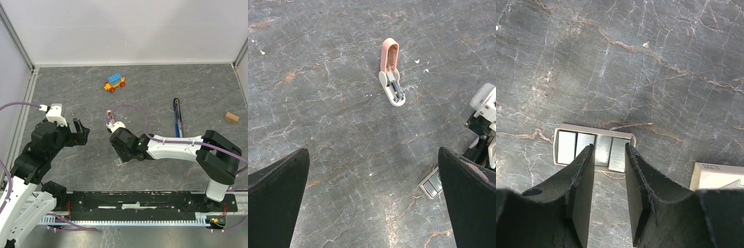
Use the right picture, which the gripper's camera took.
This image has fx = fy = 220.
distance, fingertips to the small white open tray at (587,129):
0.03 metres
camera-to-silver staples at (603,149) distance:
0.16 metres
